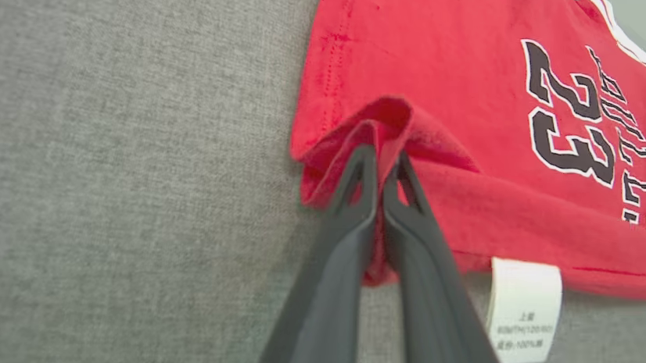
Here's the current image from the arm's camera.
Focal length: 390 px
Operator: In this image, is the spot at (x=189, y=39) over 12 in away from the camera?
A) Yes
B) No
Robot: B) No
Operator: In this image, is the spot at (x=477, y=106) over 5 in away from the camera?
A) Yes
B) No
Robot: A) Yes
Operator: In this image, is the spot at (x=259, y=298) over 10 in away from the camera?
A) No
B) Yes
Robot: A) No
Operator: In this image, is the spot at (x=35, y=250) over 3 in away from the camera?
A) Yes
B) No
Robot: A) Yes
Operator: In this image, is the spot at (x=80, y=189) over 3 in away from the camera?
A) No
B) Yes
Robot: B) Yes
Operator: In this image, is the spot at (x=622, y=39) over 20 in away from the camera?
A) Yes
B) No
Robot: B) No
